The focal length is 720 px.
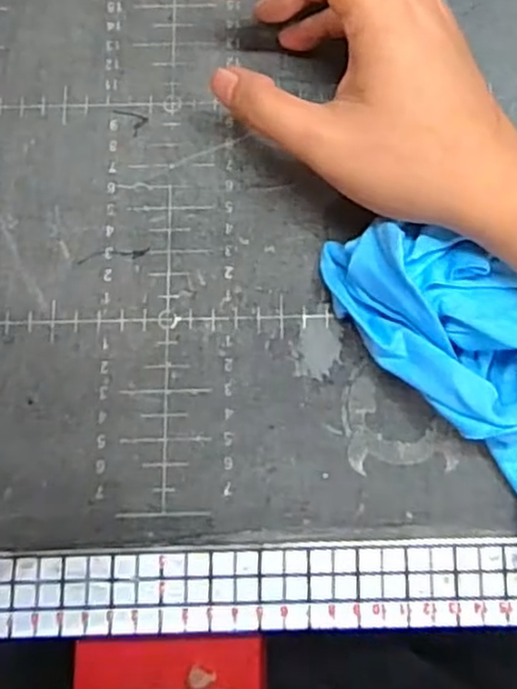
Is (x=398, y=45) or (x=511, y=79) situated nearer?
(x=398, y=45)

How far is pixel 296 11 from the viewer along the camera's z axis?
312mm

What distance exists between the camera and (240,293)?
321mm

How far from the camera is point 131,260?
0.325 metres

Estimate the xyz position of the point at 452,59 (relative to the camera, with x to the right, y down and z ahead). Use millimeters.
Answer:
(75, -110, 258)

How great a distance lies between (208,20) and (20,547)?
0.245m

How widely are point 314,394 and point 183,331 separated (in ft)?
0.207

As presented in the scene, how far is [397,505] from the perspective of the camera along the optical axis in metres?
0.314

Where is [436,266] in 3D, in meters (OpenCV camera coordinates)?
(0.073, -0.032, 0.286)

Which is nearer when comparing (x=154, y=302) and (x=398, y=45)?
(x=398, y=45)

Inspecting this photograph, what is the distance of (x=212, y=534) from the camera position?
12.61 inches

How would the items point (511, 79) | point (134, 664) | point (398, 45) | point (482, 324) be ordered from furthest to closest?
point (134, 664) > point (511, 79) > point (482, 324) > point (398, 45)

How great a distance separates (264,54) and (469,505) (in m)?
0.220

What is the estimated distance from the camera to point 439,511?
0.313m

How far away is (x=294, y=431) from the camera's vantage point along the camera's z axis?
319 millimetres

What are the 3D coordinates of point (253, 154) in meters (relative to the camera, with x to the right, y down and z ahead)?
(-0.002, -0.088, 0.322)

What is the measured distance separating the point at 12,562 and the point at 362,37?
25.4 centimetres

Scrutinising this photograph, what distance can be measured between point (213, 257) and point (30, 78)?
12.2 cm

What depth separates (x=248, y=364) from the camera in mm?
320

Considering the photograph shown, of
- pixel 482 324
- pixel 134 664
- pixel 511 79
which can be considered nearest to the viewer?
pixel 482 324

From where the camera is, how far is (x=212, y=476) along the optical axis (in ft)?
1.052

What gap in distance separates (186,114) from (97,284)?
0.286 feet
